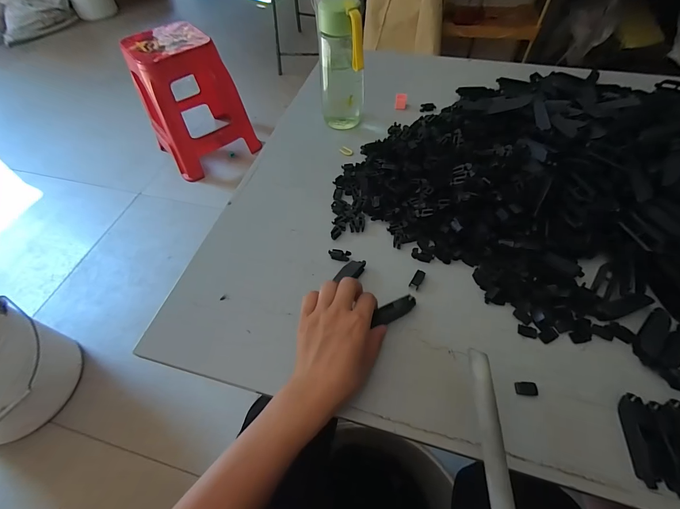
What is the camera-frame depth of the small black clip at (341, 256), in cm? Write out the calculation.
Edge pixels: (327, 251), (349, 256)
Real span parallel to the image plane ≈ 3.0 cm
Span in the image = √((349 - 327)² + (256 - 251)²) = 23 px
Focal length ≈ 320 px
Distance from the camera = focal length × real span / span in the image = 320 × 3.0 / 23 = 41.7 cm
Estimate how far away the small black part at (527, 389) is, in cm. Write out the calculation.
Edge pixels: (514, 389), (537, 389)
Real span parallel to the image plane ≈ 2.4 cm
Span in the image = 537 - 514 = 23 px
Distance from the camera = focal length × real span / span in the image = 320 × 2.4 / 23 = 33.4 cm
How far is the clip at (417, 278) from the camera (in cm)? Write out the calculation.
Edge pixels: (422, 270), (413, 288)
Real span parallel to the image plane ≈ 2.5 cm
Span in the image = √((422 - 413)² + (288 - 270)²) = 20 px
Distance from the camera = focal length × real span / span in the image = 320 × 2.5 / 20 = 40.0 cm
